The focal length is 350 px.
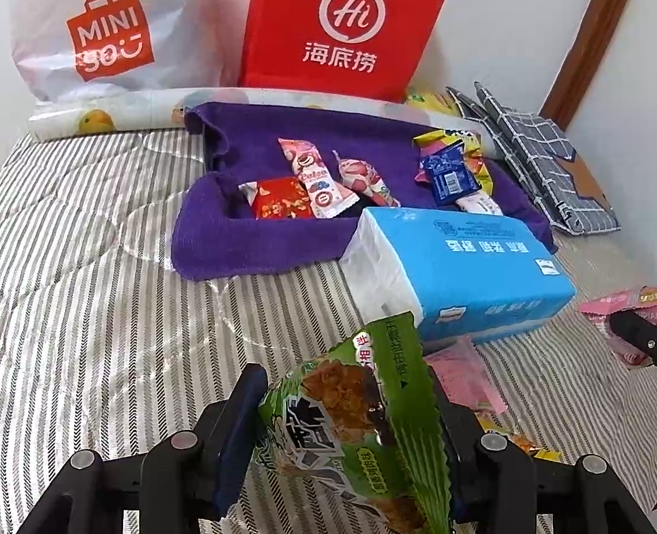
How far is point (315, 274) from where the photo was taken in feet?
0.805

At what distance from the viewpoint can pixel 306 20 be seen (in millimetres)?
350

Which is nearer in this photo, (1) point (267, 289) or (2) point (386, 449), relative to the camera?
(2) point (386, 449)

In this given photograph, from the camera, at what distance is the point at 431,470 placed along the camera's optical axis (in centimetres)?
6.5

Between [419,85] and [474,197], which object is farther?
[419,85]

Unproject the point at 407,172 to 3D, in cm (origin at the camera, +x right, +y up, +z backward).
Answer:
(8.8, 10.7, -38.2)

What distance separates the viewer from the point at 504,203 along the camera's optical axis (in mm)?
366

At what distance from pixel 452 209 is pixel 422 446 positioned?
0.319 meters

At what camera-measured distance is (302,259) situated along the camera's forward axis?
0.775ft

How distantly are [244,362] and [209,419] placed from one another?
0.345ft

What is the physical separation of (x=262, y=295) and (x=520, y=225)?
20.7 centimetres

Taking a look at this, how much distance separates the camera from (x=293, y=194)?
0.852ft

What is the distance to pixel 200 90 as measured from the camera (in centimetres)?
32.9

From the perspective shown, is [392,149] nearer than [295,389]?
No

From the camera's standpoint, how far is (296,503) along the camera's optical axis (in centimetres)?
13.8

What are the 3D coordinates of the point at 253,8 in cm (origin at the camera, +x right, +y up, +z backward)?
(-9.5, 32.4, -35.0)

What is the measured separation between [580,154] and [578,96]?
0.458 ft
